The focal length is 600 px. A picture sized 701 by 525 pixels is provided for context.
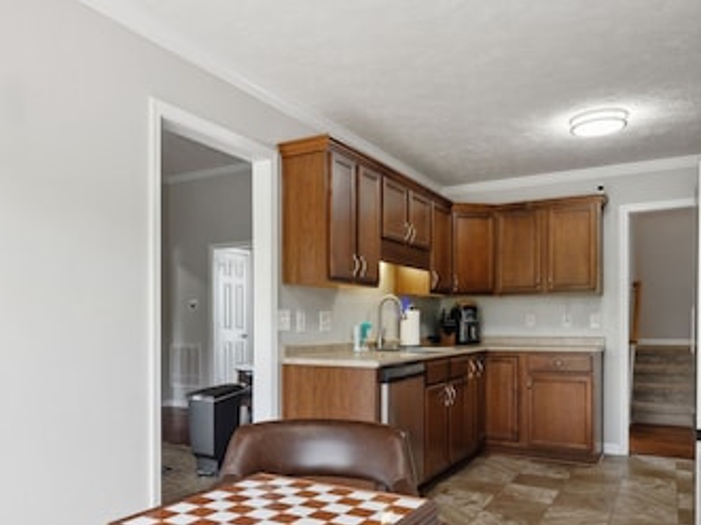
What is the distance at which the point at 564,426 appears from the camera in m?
4.91

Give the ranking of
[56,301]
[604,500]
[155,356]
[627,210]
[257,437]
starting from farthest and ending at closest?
[627,210]
[604,500]
[155,356]
[56,301]
[257,437]

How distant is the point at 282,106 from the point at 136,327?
177 cm

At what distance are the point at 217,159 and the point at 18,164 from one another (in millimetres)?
3566

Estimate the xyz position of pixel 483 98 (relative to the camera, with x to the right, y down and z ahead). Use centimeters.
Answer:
(80, -98, 385)

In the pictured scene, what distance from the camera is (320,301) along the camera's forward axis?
4174 millimetres

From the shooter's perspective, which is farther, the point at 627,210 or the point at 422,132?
the point at 627,210

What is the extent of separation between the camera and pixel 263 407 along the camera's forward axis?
11.6ft

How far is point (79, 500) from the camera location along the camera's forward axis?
7.43ft

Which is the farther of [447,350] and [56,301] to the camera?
[447,350]

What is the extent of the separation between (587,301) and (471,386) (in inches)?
58.6

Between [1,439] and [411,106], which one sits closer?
[1,439]

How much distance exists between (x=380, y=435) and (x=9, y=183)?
5.23ft

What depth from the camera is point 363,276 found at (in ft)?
13.2

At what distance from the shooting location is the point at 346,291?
4.53 m

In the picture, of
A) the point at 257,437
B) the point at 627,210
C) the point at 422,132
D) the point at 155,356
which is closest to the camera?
the point at 257,437

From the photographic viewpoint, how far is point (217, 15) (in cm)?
280

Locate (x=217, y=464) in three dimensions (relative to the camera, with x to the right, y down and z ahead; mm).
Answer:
(-1004, 1521, 4262)

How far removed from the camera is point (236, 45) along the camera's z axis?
307cm

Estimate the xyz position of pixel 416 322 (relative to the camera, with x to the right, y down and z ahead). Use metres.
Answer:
(0.56, 0.54, 5.17)

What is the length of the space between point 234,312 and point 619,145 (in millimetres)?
3837

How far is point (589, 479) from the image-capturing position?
432 centimetres

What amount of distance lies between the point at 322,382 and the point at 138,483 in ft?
4.28
